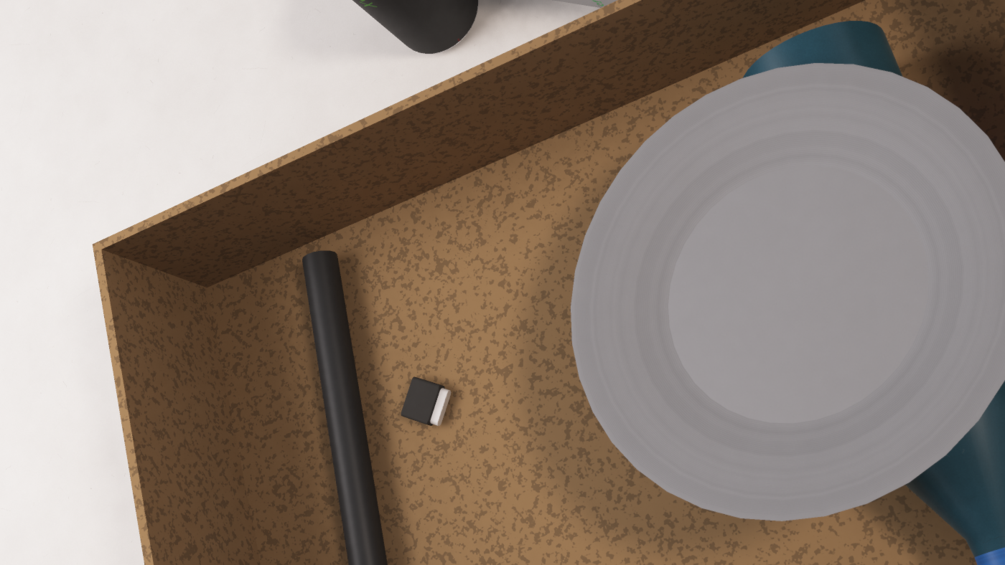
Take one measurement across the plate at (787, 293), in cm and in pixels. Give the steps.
True size ≈ 24.8 cm
Edges: (787, 67), (787, 520)
Apparent size = 520 − 67 = 453 px
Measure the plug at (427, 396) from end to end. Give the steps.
True size ≈ 2.7 cm
Edges: (419, 422), (432, 382)
Apparent size = √((432 − 419)² + (422 − 382)²) = 42 px
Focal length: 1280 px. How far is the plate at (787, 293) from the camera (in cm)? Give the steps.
Distance = focal length × true size ÷ apparent size = 1280 × 24.8 ÷ 453 = 70.1 cm
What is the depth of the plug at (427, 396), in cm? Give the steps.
Distance = focal length × true size ÷ apparent size = 1280 × 2.7 ÷ 42 = 82.3 cm
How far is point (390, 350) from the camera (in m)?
0.88
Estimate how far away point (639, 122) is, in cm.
84.5
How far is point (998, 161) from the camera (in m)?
0.63
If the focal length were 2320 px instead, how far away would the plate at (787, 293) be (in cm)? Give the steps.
Distance = focal length × true size ÷ apparent size = 2320 × 24.8 ÷ 453 = 127.0 cm
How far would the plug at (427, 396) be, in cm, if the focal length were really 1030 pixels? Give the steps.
Distance = focal length × true size ÷ apparent size = 1030 × 2.7 ÷ 42 = 66.2 cm
